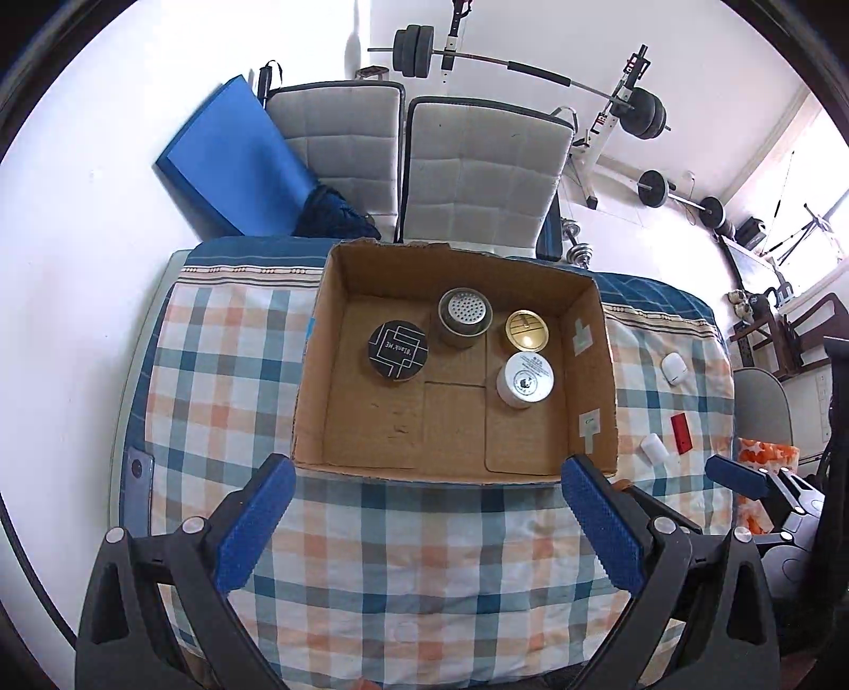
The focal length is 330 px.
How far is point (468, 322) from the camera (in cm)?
38.9
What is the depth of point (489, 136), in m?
0.600
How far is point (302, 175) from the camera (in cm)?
73.5
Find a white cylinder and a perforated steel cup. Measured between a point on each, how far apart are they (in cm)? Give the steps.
White cylinder: pixel (526, 379), depth: about 38.5 cm
Perforated steel cup: pixel (464, 310), depth: about 39.4 cm
Gap in the image plane: about 11.3 cm
Depth gap = 39.4 - 38.5 = 0.9 cm
Total distance = sqrt(gap in the image plane^2 + depth gap^2) = sqrt(11.3^2 + 0.9^2) = 11.3 cm
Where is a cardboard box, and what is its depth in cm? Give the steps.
Location: (443, 425)
Edge pixels: (453, 481), (464, 251)
Span in pixels = sqrt((464 - 453)^2 + (481 - 251)^2) = 230 px
True span: about 27.6 cm
Distance = focal length * true span / span in pixels = 330 * 27.6 / 230 = 39.6 cm
